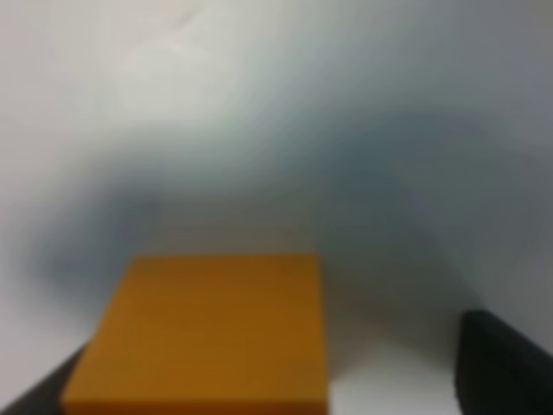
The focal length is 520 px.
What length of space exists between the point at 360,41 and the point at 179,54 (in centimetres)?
3.1

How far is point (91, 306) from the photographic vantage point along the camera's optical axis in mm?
114

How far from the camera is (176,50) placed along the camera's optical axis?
9.1cm

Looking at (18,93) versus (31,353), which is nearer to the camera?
(18,93)

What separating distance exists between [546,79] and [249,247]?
0.062 meters

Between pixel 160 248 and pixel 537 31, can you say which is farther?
pixel 160 248

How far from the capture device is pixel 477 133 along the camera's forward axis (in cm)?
9.1

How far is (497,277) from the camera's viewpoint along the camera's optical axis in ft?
0.345

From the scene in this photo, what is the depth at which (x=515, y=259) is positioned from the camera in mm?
103

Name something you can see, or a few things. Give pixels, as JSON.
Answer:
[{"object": "loose orange cube", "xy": [207, 337]}]

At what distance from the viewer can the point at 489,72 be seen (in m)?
0.086

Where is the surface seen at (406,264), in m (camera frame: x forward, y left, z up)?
(0.107, -0.027, -0.011)

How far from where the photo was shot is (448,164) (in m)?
0.095

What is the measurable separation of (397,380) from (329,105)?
67 mm

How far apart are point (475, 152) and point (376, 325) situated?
44 mm

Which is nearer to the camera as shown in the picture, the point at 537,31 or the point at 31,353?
the point at 537,31

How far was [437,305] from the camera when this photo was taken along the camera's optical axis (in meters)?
0.111

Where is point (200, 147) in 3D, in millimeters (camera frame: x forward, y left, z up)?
(98, 14, 12)
